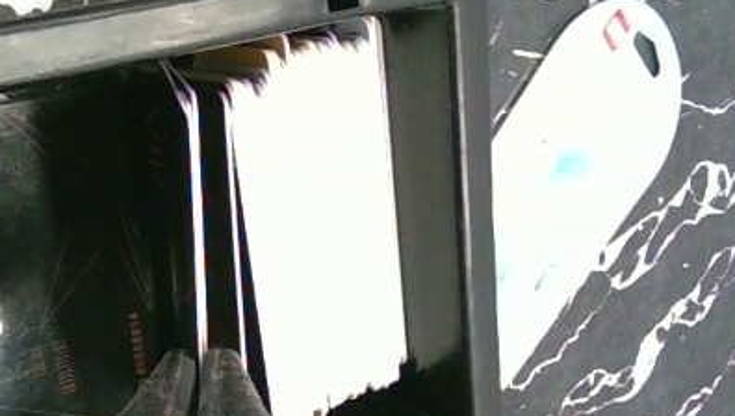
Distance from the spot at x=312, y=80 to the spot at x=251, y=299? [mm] about 46 millimeters
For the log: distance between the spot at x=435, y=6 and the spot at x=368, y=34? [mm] about 15 millimeters
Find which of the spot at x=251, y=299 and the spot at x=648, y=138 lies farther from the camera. the spot at x=648, y=138
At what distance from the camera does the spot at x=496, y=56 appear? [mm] about 278 millimeters
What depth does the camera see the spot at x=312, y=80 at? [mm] about 164 millimeters
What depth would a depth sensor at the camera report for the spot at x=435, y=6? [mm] about 163 millimeters
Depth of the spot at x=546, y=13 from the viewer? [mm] about 289 millimeters
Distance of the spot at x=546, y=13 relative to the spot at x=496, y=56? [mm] about 26 millimeters
